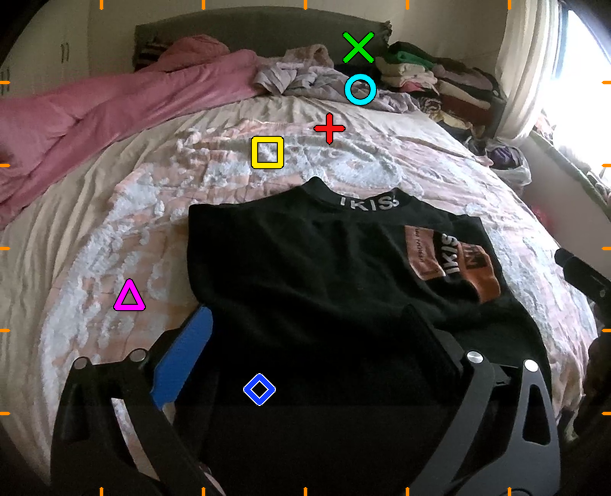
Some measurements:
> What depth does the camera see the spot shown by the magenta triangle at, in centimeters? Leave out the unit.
18.0
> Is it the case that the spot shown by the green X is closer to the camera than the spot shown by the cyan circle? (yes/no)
No.
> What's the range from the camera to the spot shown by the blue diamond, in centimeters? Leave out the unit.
13.7
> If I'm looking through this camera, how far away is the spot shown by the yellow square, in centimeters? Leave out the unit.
38.0
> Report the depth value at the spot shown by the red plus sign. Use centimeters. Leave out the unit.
52.0
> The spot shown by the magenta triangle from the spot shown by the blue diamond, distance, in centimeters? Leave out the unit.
15.6
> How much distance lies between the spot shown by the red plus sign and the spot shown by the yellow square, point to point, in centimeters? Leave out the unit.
22.4
